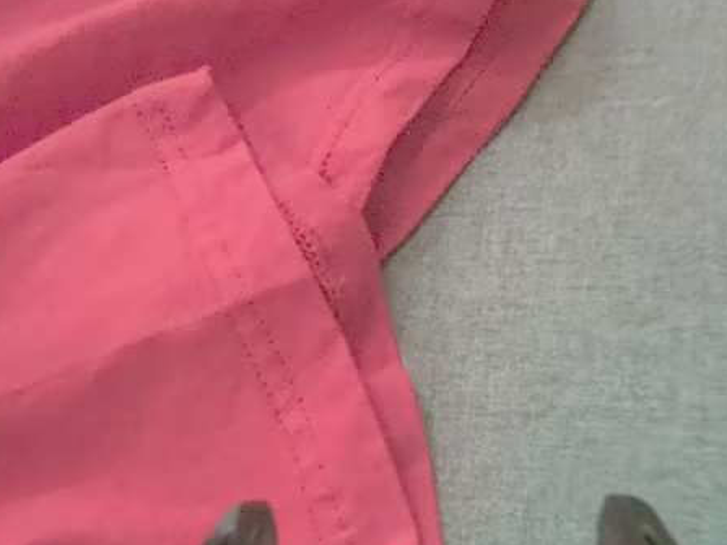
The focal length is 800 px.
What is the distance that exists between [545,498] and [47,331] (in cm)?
10.4

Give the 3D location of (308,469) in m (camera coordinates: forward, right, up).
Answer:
(0.151, -0.011, -0.037)

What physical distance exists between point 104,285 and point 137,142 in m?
0.037

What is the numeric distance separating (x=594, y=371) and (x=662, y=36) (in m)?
0.101

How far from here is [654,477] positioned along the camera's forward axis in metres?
0.138

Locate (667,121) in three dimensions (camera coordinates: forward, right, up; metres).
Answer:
(0.193, 0.071, 0.035)

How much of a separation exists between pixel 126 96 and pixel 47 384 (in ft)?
0.231

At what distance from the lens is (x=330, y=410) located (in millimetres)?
154

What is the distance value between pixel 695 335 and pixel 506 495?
0.160 ft

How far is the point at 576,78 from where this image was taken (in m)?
0.212

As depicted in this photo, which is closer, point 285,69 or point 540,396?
point 540,396

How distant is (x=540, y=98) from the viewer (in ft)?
0.694

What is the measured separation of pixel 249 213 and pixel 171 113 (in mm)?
37

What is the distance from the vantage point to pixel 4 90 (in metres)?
0.201

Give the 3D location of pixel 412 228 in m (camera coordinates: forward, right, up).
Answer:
(0.194, 0.012, 0.010)

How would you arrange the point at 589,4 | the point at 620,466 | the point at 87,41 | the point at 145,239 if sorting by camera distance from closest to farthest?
the point at 620,466 < the point at 145,239 < the point at 87,41 < the point at 589,4

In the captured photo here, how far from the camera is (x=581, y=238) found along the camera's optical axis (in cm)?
17.8

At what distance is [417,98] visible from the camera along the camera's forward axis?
0.198m

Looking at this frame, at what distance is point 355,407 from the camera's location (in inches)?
6.02

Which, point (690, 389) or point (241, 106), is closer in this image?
point (690, 389)

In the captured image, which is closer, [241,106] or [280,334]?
[280,334]

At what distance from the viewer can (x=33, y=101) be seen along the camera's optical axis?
0.201 metres

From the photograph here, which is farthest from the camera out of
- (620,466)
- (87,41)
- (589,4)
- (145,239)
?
(589,4)
